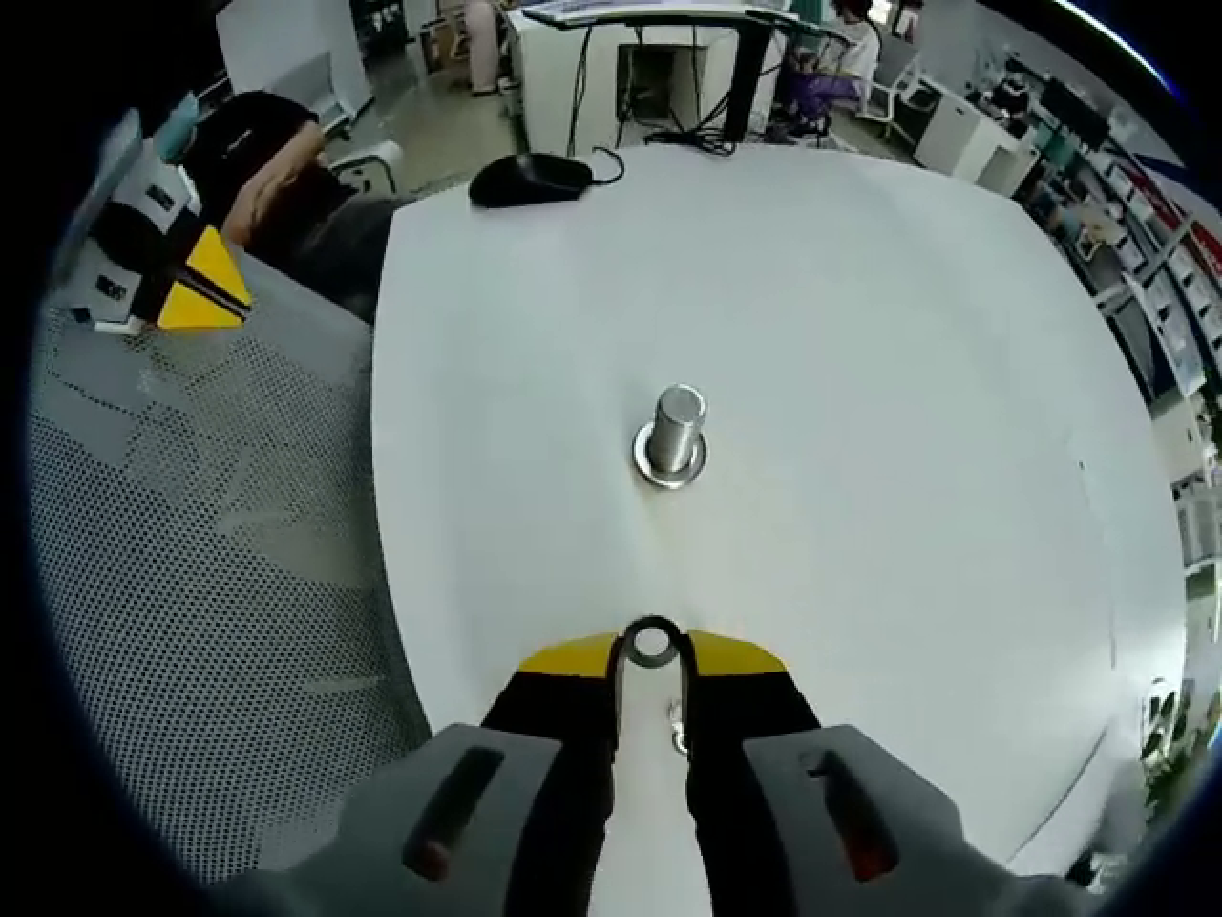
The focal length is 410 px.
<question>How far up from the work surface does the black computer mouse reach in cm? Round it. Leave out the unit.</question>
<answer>3</answer>
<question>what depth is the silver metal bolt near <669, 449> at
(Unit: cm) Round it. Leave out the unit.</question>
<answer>17</answer>
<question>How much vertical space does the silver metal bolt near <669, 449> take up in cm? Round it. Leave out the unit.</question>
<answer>7</answer>
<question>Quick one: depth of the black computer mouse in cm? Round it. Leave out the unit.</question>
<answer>27</answer>
